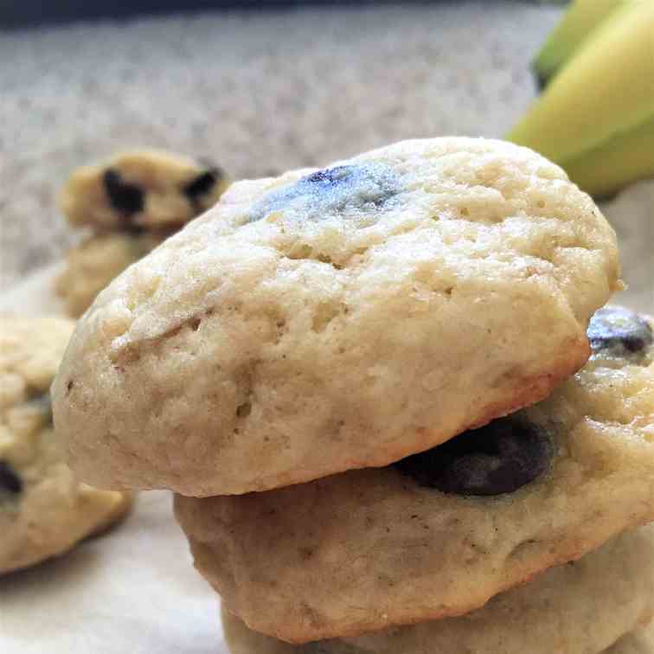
<question>Can u tell how long the chocolate chip cookie at x=339, y=320 is
[A] 0.122 m
[B] 0.086 m
[C] 0.061 m</question>
<answer>C</answer>
<question>length the chocolate chip at x=484, y=460 please</question>
<answer>0.017 m</answer>
<question>Estimate how far from the lens the chocolate chip cookie at x=339, y=320 is.
[A] 1.132 m
[B] 0.133 m
[C] 0.554 m
[D] 0.271 m</question>
<answer>B</answer>
